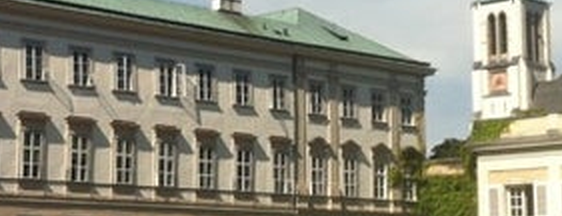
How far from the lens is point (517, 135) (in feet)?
183

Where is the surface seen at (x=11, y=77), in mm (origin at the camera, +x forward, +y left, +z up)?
(51124, 9715, 1116)

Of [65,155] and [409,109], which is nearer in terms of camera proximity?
[65,155]

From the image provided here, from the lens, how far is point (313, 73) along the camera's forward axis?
203ft

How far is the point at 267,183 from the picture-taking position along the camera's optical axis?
59410 mm

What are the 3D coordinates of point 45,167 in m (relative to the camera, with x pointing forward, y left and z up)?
(51.81, 8.59, -2.14)

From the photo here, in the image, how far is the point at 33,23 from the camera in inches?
2047

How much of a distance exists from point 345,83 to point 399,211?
633 centimetres

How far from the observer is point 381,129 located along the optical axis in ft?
212

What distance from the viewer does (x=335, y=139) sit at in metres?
62.3

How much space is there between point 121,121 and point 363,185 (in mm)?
13633

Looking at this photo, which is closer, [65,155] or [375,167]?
[65,155]

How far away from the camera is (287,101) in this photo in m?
60.8

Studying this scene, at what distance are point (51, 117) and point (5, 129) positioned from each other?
1.98 m

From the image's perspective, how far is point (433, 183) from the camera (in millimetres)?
62595

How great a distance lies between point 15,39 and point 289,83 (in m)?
13.8

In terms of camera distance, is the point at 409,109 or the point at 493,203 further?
the point at 409,109

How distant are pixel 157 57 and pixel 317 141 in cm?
905

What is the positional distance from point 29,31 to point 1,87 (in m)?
2.50

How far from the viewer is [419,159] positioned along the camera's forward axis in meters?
64.7

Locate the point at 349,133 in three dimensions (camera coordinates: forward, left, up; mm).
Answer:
(63065, -3011, -1103)
